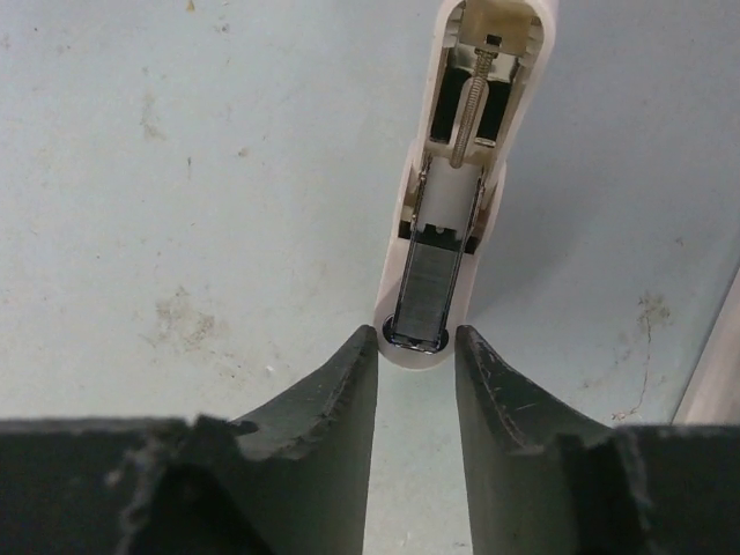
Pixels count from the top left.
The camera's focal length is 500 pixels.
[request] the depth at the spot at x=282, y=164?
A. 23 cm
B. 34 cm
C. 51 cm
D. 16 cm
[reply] D. 16 cm
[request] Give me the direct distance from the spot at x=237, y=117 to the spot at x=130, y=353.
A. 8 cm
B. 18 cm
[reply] A. 8 cm
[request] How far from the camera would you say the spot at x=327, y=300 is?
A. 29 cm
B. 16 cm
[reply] B. 16 cm
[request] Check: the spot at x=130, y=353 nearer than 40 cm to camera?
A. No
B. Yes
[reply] B. Yes
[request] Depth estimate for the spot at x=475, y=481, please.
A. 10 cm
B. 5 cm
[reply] A. 10 cm
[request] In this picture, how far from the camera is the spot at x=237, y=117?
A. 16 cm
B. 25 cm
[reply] A. 16 cm
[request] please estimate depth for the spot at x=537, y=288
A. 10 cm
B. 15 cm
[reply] B. 15 cm
